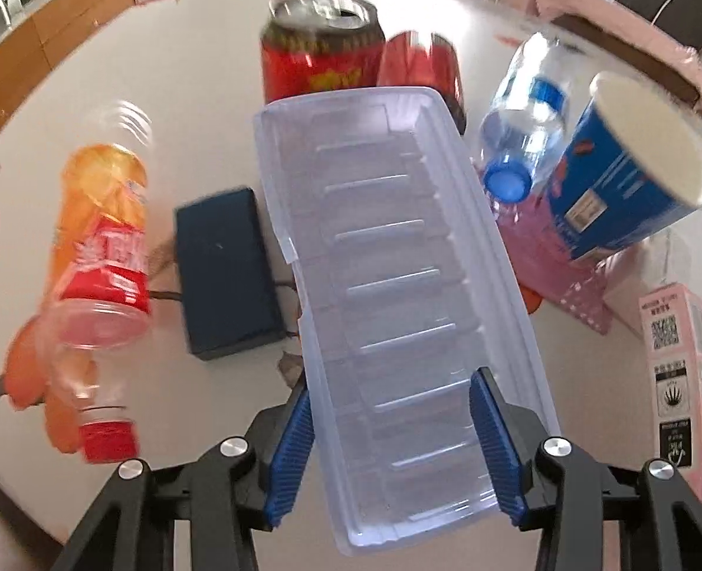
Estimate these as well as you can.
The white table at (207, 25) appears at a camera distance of thirty centimetres.
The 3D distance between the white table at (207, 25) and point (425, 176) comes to thirty-five centimetres.
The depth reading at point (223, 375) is nineteen centimetres.
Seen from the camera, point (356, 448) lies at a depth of eleven centimetres.
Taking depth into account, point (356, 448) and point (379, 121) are thirteen centimetres apart.
